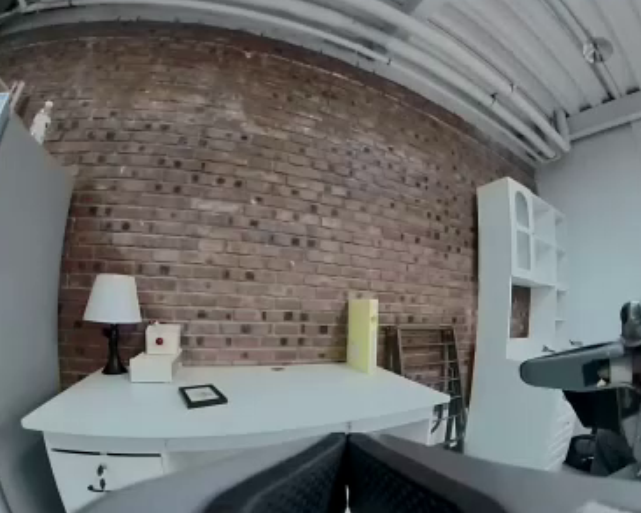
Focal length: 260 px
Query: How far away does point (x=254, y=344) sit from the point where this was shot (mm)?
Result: 1122 millimeters
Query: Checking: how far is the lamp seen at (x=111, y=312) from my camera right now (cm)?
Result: 78.1 centimeters
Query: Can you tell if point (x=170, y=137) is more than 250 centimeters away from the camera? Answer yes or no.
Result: No
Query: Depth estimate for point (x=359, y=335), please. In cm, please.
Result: 113.0 centimeters
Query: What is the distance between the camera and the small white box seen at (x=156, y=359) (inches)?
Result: 30.3 inches
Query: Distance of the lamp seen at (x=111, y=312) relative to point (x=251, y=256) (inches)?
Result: 23.5 inches
